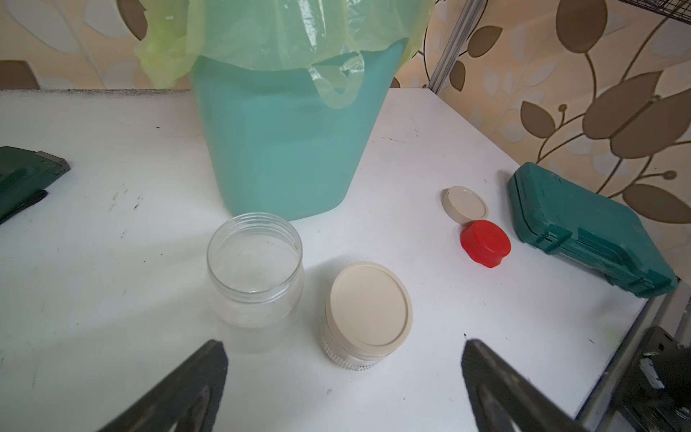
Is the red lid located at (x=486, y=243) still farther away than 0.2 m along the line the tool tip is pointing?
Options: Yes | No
Yes
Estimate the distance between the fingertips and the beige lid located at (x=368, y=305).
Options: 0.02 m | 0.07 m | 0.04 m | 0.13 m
0.13 m
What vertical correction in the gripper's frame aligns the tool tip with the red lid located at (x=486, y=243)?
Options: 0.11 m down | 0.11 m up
0.11 m down
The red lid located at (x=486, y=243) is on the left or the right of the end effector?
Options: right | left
right
